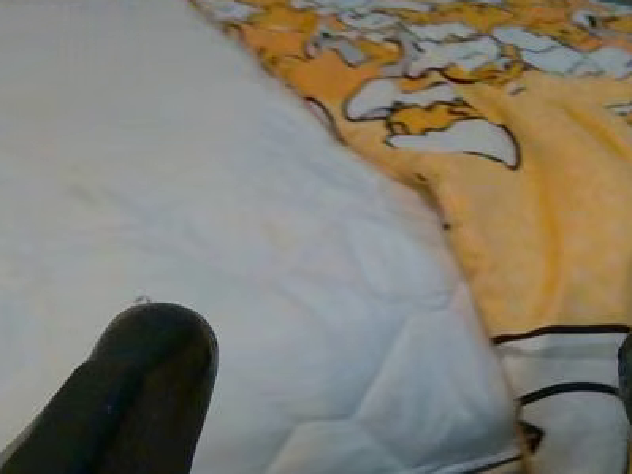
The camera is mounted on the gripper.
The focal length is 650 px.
Checking pixel (496,233) against pixel (239,405), the farther from the camera turns out to be pixel (496,233).
Of pixel (287,333) and pixel (480,127), the one in front from the camera's view is pixel (287,333).
From pixel (239,405) to pixel (306,321) it is 74 mm.
The camera is separated from pixel (439,360) by 399 mm.
